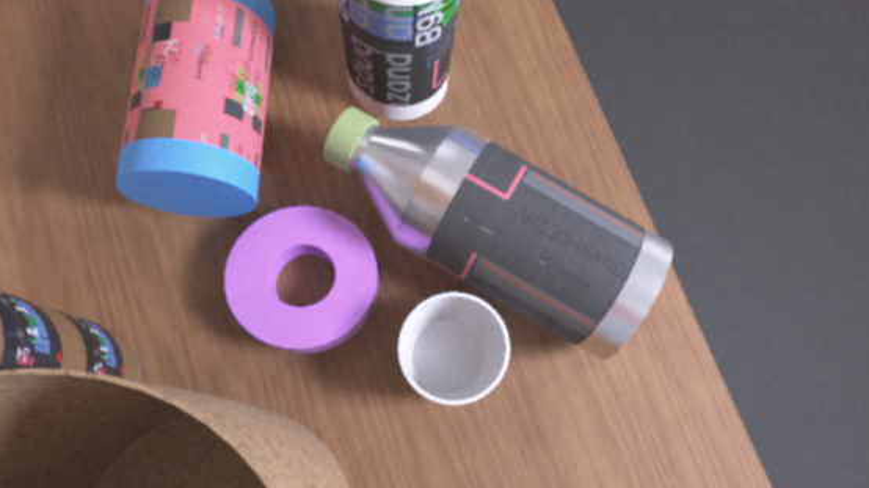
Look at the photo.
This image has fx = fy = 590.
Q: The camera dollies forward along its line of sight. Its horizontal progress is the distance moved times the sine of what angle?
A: ~17 degrees
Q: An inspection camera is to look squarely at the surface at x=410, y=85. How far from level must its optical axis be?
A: ~0 degrees
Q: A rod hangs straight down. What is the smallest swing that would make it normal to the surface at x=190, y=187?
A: ~90 degrees
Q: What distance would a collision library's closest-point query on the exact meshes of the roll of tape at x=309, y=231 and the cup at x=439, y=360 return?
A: ~2 cm
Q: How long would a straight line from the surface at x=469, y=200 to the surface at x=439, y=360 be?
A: ~9 cm
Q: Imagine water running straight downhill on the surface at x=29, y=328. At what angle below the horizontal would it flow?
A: ~90 degrees
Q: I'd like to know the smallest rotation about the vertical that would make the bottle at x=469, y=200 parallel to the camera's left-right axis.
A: ~30 degrees
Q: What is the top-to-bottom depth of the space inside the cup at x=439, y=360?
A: ~4 cm
